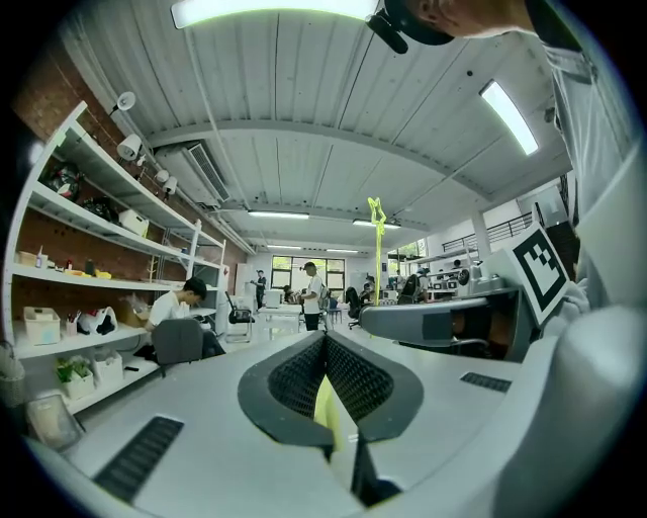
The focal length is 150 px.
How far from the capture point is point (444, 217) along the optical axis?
3.62 metres

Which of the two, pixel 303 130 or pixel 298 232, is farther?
pixel 298 232

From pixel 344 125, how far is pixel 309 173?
104.9cm

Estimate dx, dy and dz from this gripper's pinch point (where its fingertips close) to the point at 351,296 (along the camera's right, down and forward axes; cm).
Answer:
(76.8, 107.0, 408.4)

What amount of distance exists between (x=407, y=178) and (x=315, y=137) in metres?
1.85

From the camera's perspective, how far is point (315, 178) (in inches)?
102.03

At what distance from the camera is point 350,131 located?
5.296 feet

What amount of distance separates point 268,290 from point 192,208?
2434mm

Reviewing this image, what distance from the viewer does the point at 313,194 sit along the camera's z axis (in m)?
3.10

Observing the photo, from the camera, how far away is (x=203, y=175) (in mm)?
1842

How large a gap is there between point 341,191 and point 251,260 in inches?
165.28

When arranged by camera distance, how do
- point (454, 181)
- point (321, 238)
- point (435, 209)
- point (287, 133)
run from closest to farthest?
1. point (287, 133)
2. point (454, 181)
3. point (435, 209)
4. point (321, 238)

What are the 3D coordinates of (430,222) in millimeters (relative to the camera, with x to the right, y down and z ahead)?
(3257, -1076, 4078)

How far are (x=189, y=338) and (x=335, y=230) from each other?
4603mm

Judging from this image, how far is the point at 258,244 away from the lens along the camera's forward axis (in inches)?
214.44

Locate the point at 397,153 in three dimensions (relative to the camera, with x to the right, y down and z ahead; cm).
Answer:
(99.8, -140.3, 171.3)

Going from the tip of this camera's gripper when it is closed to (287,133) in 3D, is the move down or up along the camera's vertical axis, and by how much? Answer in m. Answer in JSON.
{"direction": "up", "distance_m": 1.475}

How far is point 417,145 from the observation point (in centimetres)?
168.3

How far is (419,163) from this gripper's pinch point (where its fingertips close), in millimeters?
2568

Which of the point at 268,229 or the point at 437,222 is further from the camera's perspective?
the point at 268,229

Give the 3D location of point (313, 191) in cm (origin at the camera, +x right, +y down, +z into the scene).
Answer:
(-20.2, -134.6, 299.6)

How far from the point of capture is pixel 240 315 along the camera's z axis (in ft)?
9.44

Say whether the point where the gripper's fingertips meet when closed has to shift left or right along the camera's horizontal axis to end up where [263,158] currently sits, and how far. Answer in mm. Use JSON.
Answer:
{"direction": "left", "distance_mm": 945}

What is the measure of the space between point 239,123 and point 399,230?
495.5 centimetres

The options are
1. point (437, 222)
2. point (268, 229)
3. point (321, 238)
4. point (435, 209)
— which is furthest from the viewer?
point (321, 238)

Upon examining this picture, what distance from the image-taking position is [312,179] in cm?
262.2
